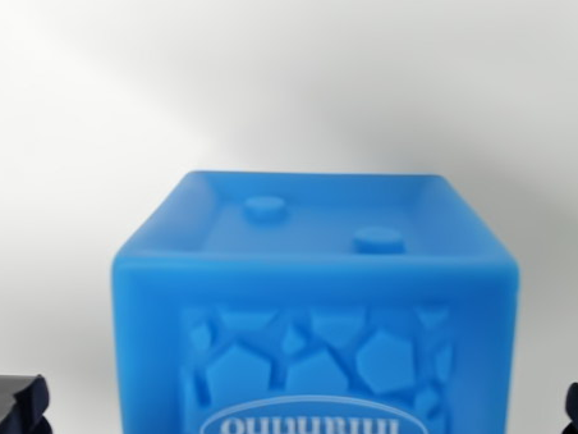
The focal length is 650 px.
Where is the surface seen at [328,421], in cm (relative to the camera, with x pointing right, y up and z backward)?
(0.6, -2.9, -9.2)

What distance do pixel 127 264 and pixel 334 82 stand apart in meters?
0.06

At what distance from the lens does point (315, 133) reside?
0.430ft

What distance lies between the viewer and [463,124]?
0.13 meters

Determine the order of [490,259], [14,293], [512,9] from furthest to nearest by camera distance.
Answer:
[14,293] → [512,9] → [490,259]

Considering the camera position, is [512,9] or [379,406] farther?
[512,9]

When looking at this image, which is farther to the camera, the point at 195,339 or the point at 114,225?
the point at 114,225

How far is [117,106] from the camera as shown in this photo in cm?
13.2

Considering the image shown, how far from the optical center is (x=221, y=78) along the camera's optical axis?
5.09 inches

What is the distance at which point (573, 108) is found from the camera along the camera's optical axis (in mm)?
127

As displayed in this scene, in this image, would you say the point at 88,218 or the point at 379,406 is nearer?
the point at 379,406

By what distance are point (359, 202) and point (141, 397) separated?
2.05 inches

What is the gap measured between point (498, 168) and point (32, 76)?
3.73 inches

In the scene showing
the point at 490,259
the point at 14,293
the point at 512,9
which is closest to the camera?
the point at 490,259

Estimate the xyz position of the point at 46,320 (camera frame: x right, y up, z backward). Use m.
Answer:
(-0.053, -0.023, -0.145)

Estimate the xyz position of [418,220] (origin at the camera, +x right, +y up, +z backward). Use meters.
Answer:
(0.022, -0.001, -0.108)

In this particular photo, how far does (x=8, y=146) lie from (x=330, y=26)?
6.9 centimetres

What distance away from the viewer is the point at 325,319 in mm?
88

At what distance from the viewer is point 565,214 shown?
13.3cm

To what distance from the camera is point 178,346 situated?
9.0 cm

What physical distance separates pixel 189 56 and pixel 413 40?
0.04 metres

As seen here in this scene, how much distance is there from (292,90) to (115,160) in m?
0.04

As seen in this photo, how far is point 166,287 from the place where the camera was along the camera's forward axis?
87mm
